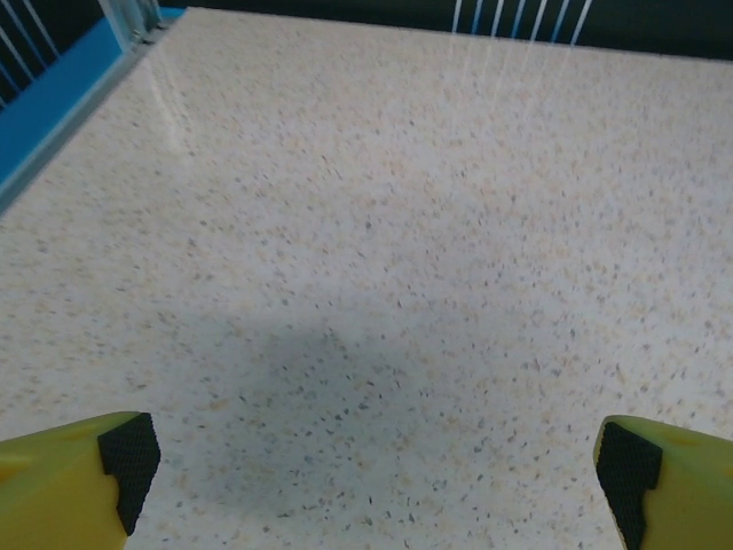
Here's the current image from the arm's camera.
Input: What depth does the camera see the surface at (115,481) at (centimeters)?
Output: around 8.1 centimeters
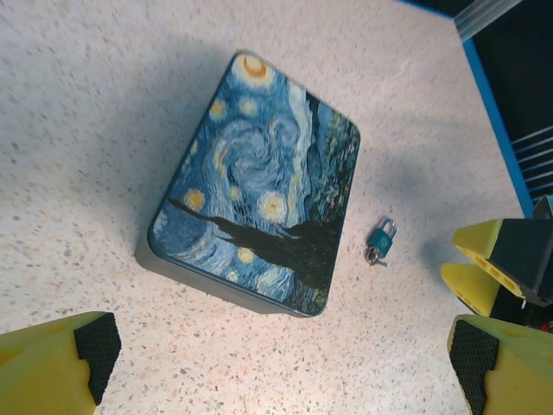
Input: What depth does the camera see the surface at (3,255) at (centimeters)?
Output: around 21.5 centimeters
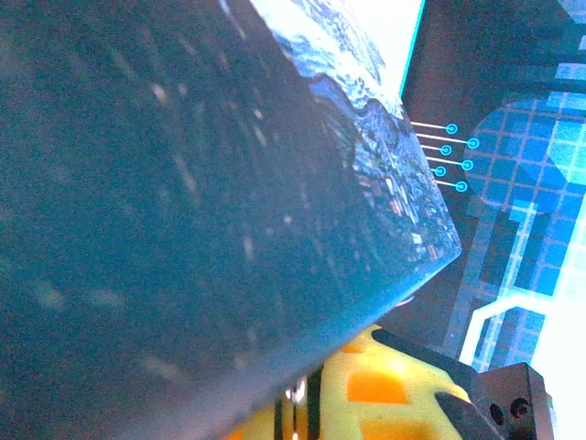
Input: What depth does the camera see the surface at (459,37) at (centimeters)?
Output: around 60.1 centimeters
